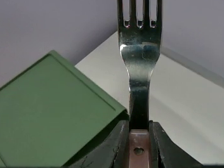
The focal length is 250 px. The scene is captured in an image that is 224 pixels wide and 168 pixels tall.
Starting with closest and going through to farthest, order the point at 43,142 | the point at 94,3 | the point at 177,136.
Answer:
the point at 43,142
the point at 177,136
the point at 94,3

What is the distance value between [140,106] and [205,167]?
0.102 meters

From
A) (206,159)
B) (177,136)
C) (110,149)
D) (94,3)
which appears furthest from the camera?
(94,3)

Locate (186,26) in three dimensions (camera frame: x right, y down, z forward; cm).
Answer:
(18.2, -14.0, 60.2)

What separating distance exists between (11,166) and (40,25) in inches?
15.96

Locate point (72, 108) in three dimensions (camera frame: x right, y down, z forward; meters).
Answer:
(-0.061, 0.037, 0.393)

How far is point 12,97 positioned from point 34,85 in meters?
0.040

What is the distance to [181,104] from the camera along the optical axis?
598 mm

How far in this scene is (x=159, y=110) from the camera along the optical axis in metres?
0.603

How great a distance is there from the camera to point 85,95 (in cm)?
40.0

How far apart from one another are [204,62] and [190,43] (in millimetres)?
63

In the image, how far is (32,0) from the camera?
620 millimetres

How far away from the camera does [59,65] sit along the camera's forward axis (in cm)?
45.4

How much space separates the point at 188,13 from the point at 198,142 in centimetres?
29.5

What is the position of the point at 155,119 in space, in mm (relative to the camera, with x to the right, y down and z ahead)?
(104, 85, 591)

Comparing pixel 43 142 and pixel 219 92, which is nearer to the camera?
pixel 43 142

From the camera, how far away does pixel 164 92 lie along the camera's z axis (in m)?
0.631

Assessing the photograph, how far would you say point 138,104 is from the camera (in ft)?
0.441

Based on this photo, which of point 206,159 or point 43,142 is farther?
point 206,159

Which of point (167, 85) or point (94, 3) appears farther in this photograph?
point (94, 3)

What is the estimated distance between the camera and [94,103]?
38.7 cm

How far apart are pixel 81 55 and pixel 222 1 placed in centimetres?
46.8

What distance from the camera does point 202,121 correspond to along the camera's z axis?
55.8 centimetres
